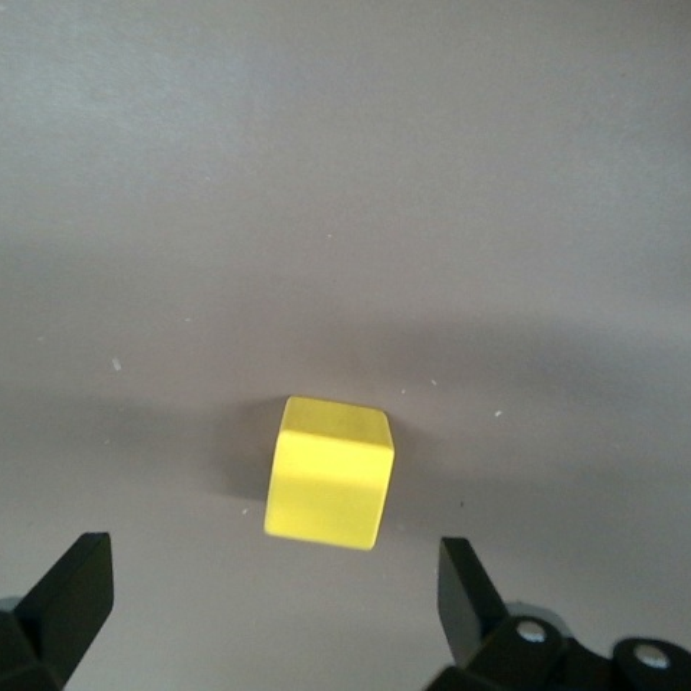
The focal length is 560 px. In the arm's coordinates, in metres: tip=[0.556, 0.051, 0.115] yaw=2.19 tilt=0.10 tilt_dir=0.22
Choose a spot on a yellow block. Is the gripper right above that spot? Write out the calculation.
Yellow block: pixel (334, 446)
Spot straight below the gripper: (296, 453)
Gap right in the image: about 0.016 m
Gap up in the image: about 0.002 m
Image right, in the arm's axes = (cos(yaw), sin(yaw)) = (cos(2.19), sin(2.19)) = (-0.580, 0.814)
Image up, in the arm's axes = (-sin(yaw), cos(yaw)) = (-0.814, -0.580)
Move = gap right * image right + gap up * image up = 0.016 * (-0.580, 0.814) + 0.002 * (-0.814, -0.580) = (-0.011, 0.012) m
Goal = tip + move = (0.556, 0.051) + (-0.011, 0.012) = (0.545, 0.063) m
Length of the move = sqrt((-0.011)^2 + 0.012^2) = 0.016 m
Lined up (within 0.02 m)? 0.016 < 0.02, so yes
